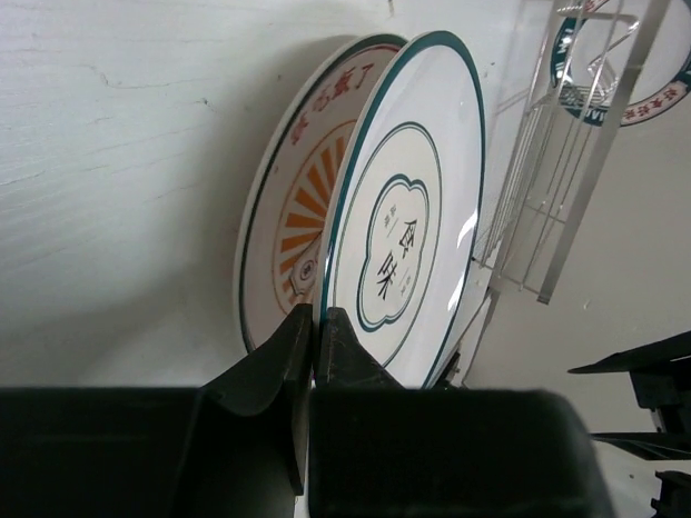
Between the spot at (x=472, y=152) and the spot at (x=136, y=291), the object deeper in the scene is the spot at (x=472, y=152).
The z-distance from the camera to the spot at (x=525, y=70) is 51.2 centimeters.
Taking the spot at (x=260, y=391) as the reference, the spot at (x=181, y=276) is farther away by 8.0 centimeters.
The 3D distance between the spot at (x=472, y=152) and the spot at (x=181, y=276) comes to 18.3 centimeters.
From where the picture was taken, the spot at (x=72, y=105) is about 10.5 centimeters away.
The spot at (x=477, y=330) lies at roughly 98.4 centimeters from the camera.
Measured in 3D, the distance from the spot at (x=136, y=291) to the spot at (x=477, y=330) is 93.1 centimeters.
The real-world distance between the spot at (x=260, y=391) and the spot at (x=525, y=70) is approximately 54.8 centimeters.
